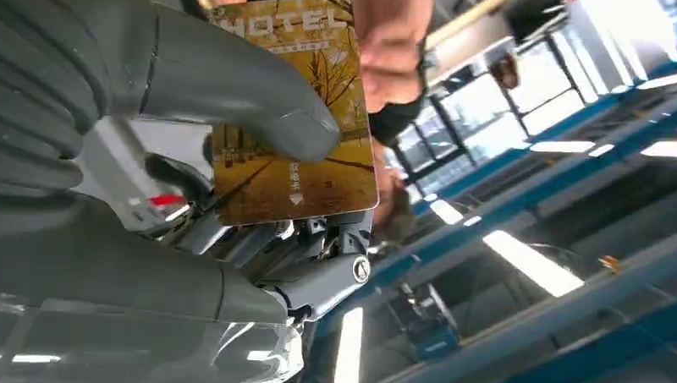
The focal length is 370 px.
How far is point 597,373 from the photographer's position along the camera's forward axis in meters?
1.843

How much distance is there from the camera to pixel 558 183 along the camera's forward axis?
4083 mm

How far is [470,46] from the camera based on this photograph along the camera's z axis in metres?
2.713

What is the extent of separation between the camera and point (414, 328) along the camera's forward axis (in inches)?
88.43

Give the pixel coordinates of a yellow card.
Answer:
(297, 181)

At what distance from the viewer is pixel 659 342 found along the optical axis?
5.879 feet

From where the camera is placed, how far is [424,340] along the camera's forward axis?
218.2 cm

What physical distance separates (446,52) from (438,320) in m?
1.888

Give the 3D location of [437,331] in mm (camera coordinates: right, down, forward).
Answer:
(587, 830, 2163)

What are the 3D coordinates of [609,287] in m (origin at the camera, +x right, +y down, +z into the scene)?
(1.567, 0.558, 2.112)

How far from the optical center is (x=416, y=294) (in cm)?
225.3

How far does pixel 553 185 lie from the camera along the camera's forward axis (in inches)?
161.04
